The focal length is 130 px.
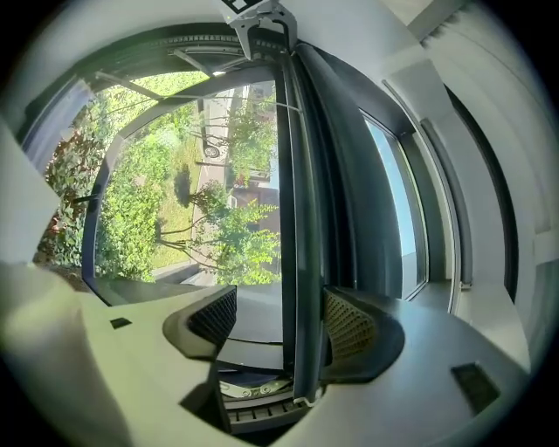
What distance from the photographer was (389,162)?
0.51 meters

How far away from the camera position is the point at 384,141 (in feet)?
1.68

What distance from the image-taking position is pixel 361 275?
10.0 cm

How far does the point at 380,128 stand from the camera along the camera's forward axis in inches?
18.99

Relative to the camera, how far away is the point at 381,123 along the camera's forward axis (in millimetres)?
460

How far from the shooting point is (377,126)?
1.549 ft

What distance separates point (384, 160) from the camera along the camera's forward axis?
19.57 inches

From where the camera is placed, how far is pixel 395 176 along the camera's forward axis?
512 millimetres
